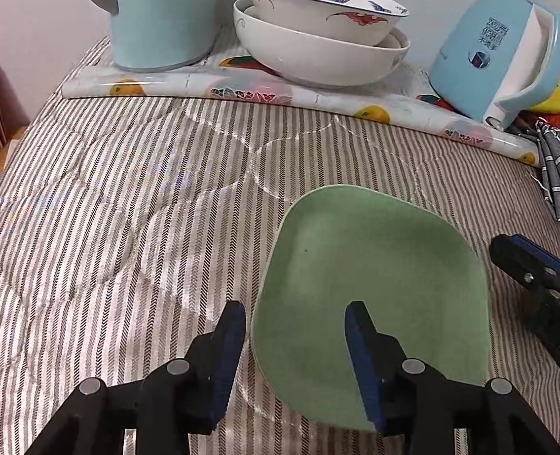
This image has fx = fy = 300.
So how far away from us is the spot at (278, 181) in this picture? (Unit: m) about 0.236 m
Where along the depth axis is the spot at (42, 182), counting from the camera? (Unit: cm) about 20.3 cm
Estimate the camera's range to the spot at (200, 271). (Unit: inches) about 7.5 in
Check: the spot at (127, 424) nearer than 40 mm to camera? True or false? false
